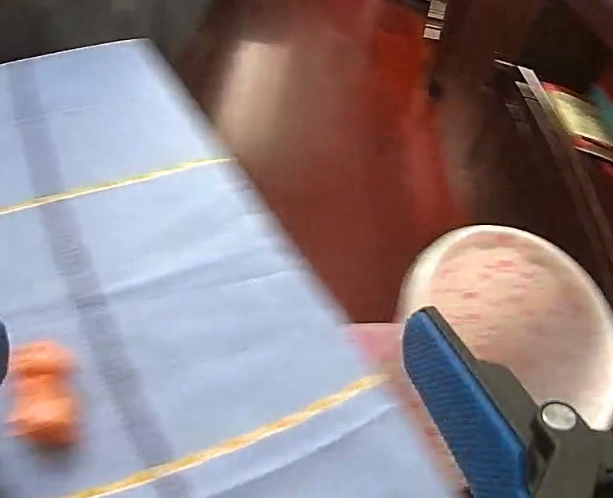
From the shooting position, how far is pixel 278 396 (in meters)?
0.21

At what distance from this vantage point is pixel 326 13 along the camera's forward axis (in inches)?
63.19

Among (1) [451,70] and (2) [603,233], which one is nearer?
(2) [603,233]

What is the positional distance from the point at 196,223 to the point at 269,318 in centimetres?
6.7

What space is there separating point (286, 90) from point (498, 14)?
58.7 centimetres

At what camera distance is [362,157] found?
115.3cm

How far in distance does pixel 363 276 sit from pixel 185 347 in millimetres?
739

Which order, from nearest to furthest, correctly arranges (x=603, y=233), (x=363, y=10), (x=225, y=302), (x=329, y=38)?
1. (x=225, y=302)
2. (x=603, y=233)
3. (x=329, y=38)
4. (x=363, y=10)

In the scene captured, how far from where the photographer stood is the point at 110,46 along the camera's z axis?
13.68 inches

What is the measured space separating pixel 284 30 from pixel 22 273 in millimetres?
1431

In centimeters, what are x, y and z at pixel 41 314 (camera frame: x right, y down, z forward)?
(-12.0, 3.4, 20.3)

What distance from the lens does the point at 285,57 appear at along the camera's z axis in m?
1.35

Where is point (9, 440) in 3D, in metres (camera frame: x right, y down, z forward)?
(-0.115, 0.084, 0.164)

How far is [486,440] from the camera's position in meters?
0.08

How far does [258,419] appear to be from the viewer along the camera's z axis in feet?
0.67

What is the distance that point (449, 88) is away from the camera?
1226 mm

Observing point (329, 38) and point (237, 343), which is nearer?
point (237, 343)

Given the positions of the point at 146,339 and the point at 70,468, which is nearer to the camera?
the point at 70,468

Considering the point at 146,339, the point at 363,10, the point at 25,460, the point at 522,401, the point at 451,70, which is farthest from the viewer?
the point at 363,10

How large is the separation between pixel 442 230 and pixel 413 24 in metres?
1.03

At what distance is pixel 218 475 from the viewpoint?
18.4 centimetres

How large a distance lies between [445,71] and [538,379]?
100.8cm

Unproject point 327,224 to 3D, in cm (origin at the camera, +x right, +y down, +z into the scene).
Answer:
(4.3, -4.8, 99.6)
